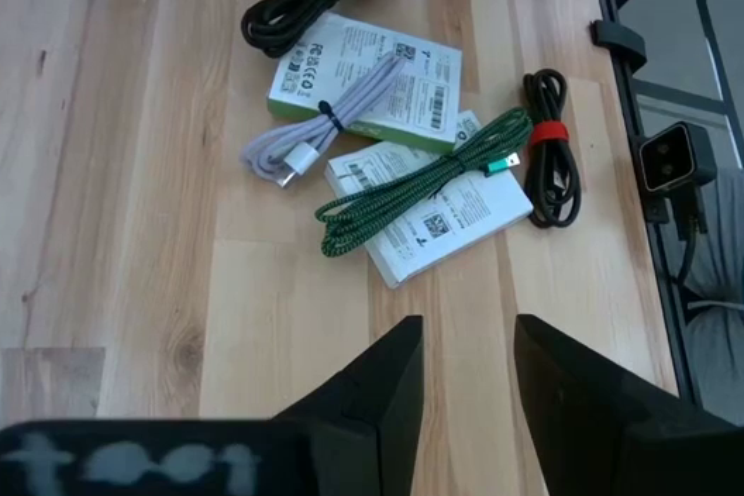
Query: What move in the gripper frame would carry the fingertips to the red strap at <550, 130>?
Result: 2.9 in right / 1.1 in up / 9.6 in forward
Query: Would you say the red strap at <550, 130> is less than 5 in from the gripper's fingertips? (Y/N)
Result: N
